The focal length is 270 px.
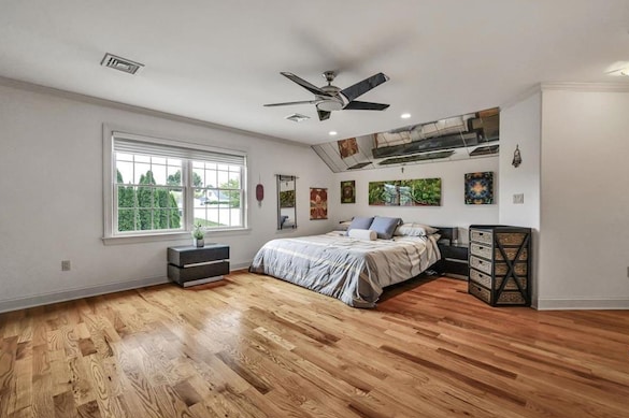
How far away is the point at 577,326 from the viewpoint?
2.54m

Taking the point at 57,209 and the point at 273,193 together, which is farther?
the point at 273,193

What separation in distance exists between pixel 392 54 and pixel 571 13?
1.24 metres

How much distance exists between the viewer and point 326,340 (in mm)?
2406

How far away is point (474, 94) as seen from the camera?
3.24 m

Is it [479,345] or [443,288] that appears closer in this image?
[479,345]

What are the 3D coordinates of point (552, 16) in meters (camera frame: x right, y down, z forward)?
(1.70, -1.37, 1.88)

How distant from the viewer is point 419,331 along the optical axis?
2526mm

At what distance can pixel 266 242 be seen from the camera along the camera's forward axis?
18.1 feet

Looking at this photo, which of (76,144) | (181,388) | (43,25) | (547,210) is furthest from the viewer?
(76,144)

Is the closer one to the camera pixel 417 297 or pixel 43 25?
pixel 43 25

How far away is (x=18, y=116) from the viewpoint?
326cm

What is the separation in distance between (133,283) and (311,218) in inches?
140

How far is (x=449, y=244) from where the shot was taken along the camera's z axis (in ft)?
15.5

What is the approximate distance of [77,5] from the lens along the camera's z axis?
195 centimetres

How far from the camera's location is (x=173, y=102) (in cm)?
376

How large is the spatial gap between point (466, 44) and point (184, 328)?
362 cm

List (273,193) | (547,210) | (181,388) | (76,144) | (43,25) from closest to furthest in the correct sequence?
(181,388)
(43,25)
(547,210)
(76,144)
(273,193)

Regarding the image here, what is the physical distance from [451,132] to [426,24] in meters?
2.77

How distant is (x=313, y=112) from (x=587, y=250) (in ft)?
12.4

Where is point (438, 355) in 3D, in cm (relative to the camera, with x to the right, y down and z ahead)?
(99, 116, 211)

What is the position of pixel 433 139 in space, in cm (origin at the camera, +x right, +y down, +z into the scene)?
(209, -121, 466)

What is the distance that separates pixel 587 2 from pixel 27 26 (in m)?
4.03
